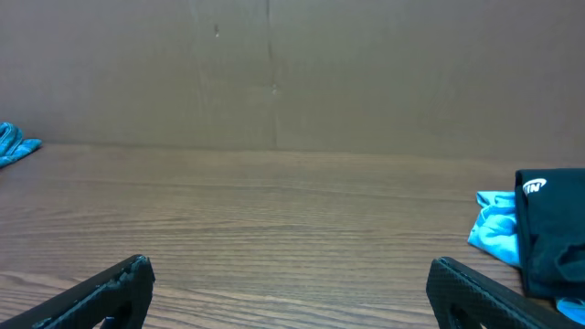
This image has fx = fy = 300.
- Could you check if the light-blue tee at (494, 229) is closer to the camera than 50 cm? Reply YES or NO.
- YES
- Could you check if the black T-shirt at (550, 232) is closer to the camera than 20 cm? Reply YES or NO.
- NO
- Which sits in front relative to the camera, point (16, 53) or point (363, 18)?
- point (363, 18)
- how about point (300, 217), is it farther than 80 cm from the camera
Reply YES or NO.
- NO
- depth check: point (337, 228) beyond point (544, 157)? Reply YES or NO.
- NO
- What's the as-the-crow-flies distance from the light-blue tee at (494, 229) to the black T-shirt at (550, 232)?
- 6.9 cm
- From where this photo was taken, how far away is point (140, 72)?
- 61.2 cm
- How far is point (147, 109) from where the picture was taken?
- 64.7 cm
